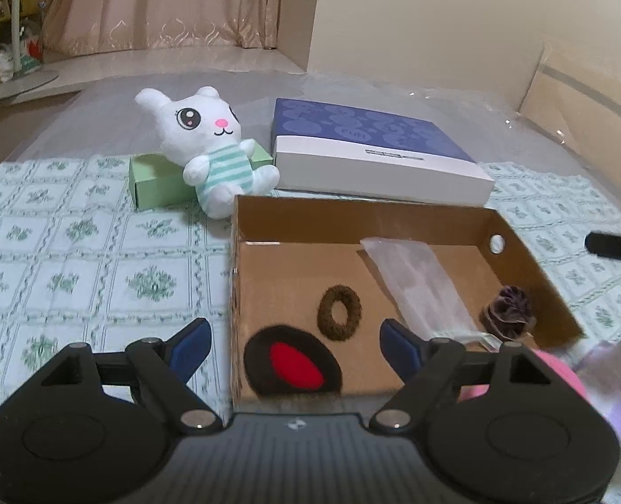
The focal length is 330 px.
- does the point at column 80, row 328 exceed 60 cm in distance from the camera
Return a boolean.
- False
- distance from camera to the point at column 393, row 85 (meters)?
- Approximately 1.146 m
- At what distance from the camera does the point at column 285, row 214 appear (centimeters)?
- Approximately 34.5 cm
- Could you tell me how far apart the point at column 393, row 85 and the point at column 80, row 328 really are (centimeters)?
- Approximately 126.9 cm
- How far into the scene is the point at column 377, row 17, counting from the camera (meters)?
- Approximately 1.021 m
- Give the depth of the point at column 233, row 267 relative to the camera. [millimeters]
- Approximately 252 mm
